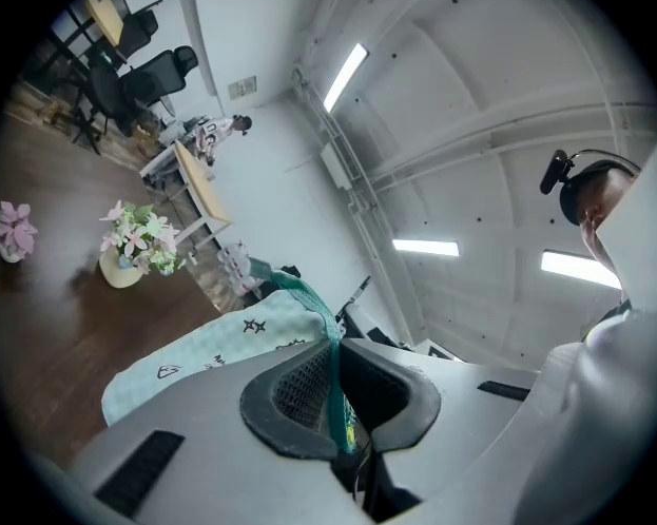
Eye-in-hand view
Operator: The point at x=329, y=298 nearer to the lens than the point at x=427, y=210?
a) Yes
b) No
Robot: b
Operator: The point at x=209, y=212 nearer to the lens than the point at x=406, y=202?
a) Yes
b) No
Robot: a
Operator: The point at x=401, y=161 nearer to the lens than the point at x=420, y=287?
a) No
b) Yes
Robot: b
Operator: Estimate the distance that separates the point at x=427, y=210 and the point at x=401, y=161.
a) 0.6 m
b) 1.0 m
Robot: b
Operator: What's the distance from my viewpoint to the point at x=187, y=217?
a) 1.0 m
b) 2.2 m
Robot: b
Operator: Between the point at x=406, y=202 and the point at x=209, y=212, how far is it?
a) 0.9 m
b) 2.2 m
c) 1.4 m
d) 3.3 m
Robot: d
